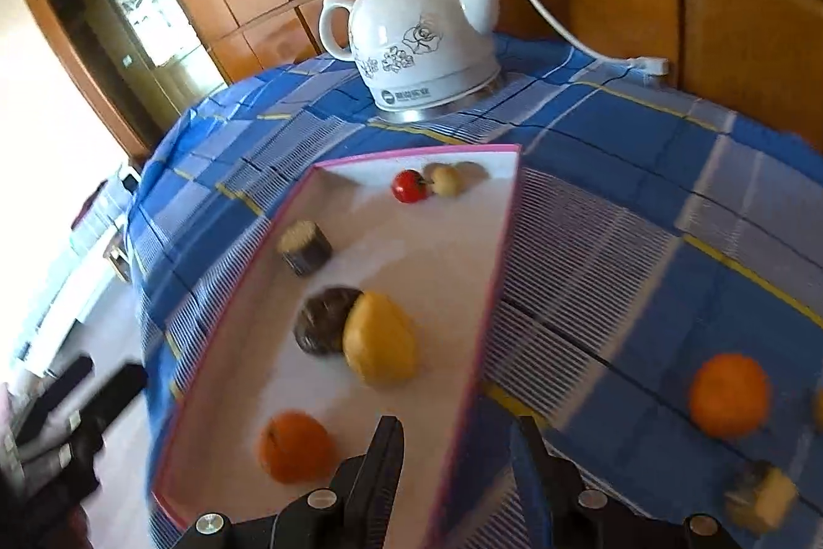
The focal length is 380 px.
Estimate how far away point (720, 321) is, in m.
0.181
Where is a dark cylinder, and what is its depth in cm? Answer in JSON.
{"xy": [303, 249], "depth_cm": 24.7}
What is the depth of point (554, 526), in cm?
7.2
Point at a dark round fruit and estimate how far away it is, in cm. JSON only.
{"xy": [325, 320], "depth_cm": 20.6}
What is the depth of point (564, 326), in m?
0.203
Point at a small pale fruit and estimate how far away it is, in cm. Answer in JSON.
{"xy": [446, 178], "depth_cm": 25.4}
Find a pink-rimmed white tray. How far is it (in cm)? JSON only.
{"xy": [490, 288], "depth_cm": 18.5}
